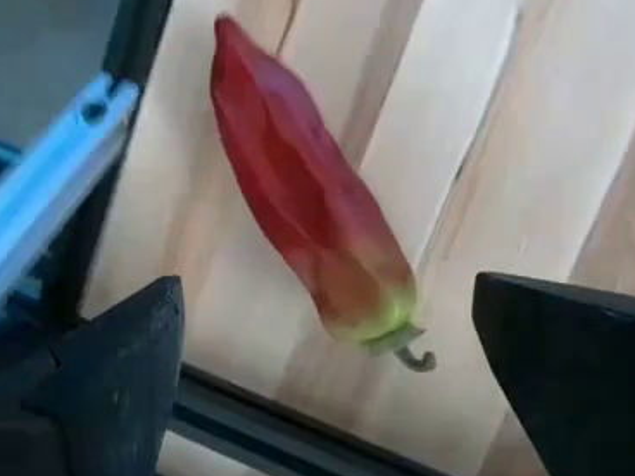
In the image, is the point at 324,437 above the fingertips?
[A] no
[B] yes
[A] no
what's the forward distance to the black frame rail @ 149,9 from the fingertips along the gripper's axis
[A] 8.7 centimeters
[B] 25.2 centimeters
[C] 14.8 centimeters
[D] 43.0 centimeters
[C] 14.8 centimeters
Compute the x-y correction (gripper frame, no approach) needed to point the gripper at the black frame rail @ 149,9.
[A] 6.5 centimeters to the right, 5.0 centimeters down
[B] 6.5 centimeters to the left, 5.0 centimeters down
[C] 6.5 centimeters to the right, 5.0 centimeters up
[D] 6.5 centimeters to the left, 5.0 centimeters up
[D] 6.5 centimeters to the left, 5.0 centimeters up
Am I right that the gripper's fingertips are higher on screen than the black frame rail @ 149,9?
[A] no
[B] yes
[A] no
